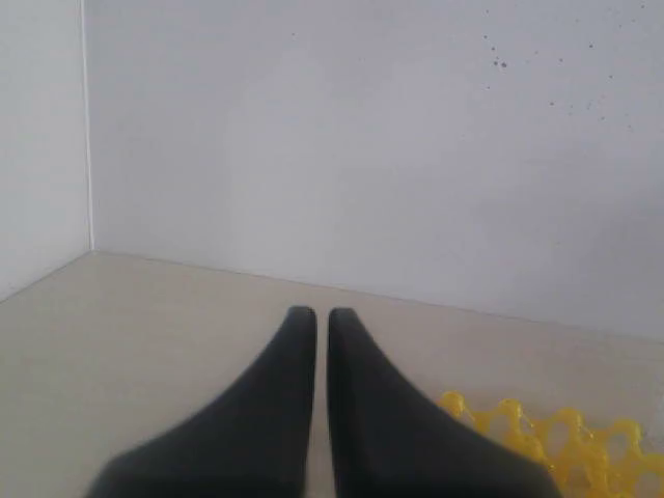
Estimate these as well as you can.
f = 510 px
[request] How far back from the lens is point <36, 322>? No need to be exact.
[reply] Estimated at 56 cm.
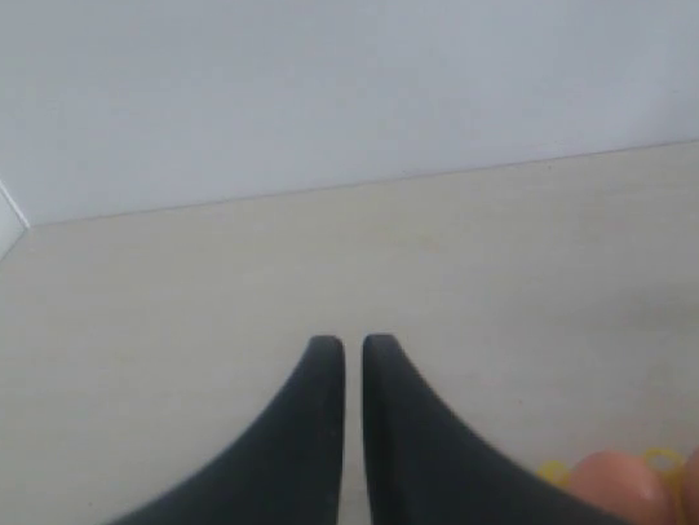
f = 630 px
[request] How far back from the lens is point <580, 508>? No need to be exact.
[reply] Estimated at 6 cm.
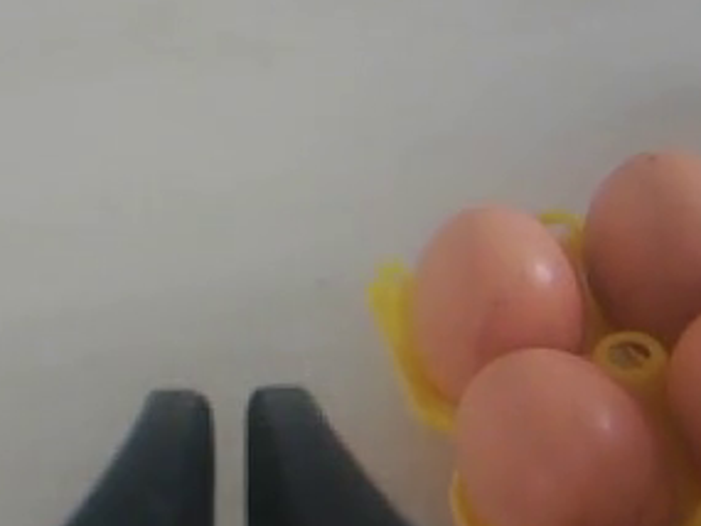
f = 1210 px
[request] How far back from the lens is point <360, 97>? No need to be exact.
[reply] Estimated at 38 cm.
